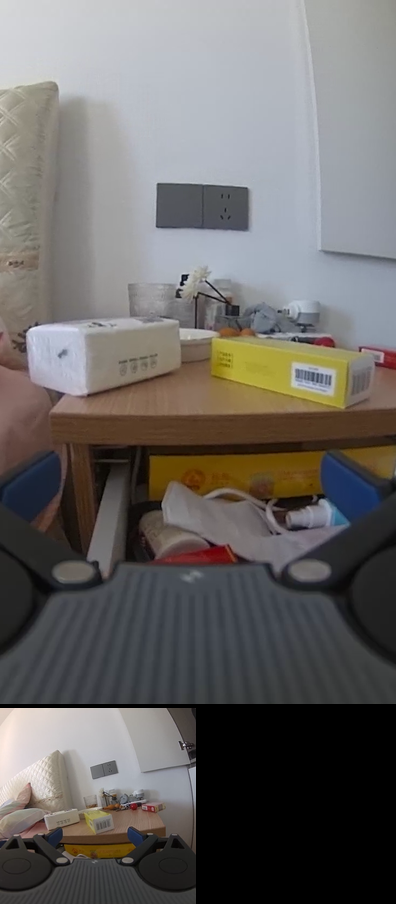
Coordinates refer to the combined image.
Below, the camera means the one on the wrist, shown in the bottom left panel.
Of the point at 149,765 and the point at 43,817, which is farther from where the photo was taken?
the point at 149,765

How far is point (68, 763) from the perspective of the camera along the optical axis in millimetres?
781

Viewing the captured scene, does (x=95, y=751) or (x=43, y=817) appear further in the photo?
(x=95, y=751)

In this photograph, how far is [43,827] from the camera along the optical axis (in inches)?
21.77

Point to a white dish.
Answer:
(89, 810)

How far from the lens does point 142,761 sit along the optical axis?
1.957ft

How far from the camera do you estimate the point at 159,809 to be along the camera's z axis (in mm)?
339

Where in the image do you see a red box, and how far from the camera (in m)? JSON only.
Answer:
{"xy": [153, 806], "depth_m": 0.343}

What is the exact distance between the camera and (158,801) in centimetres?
62.6

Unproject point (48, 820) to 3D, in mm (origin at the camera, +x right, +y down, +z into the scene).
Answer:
(-186, 56, 389)

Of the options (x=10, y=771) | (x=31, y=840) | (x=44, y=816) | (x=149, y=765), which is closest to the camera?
(x=31, y=840)

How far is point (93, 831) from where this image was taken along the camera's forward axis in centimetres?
29.5

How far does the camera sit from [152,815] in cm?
31.4

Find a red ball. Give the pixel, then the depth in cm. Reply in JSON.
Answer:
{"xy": [134, 806], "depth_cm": 45.9}

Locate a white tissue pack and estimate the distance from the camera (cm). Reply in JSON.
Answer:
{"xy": [62, 817], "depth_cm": 41.7}

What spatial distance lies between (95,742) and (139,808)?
53.5cm

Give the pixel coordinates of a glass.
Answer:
(91,801)

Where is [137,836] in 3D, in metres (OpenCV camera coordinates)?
(0.040, 0.031, 0.105)

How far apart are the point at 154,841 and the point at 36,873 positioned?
0.08 m

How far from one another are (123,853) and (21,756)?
1332 millimetres

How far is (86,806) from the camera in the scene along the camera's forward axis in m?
0.65

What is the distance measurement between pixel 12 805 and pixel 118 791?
0.70m

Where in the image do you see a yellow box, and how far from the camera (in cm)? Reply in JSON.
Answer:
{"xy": [99, 820], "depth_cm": 27.5}
